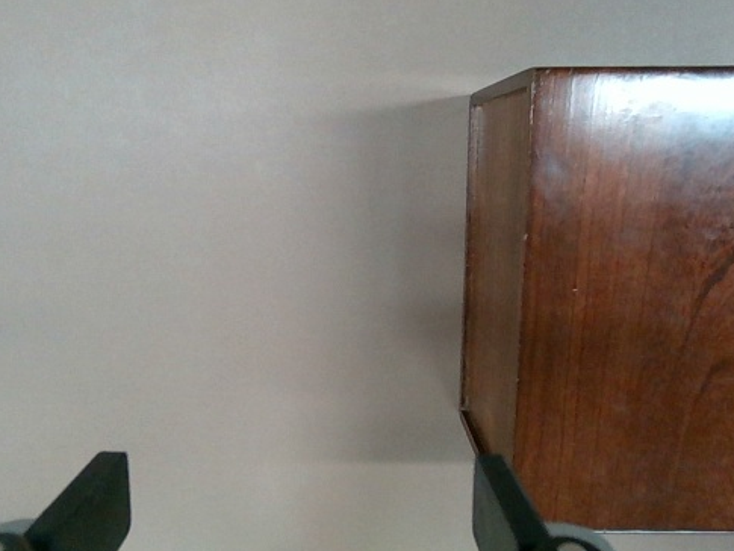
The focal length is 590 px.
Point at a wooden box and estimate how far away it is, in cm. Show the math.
Location: (640, 280)
Edge pixels: (639, 68), (639, 527)
Size in the image = 527 − 68 = 459 px
True size ≈ 33.7 cm
Depth = focal length × true size ÷ size in the image = 590 × 33.7 ÷ 459 = 43.3 cm
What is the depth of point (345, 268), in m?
0.630
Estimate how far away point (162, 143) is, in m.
0.611
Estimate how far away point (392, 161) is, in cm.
60.8
